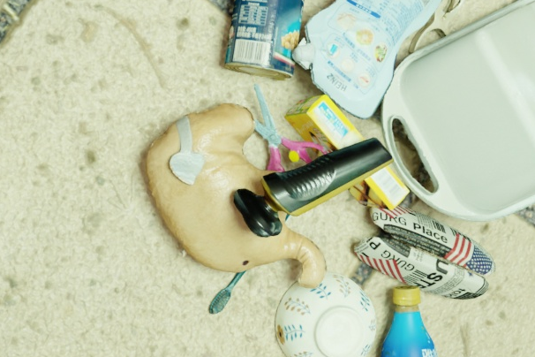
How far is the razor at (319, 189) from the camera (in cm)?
80.3
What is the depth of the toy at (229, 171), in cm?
84.6
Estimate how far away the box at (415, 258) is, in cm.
92.0
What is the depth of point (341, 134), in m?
0.857
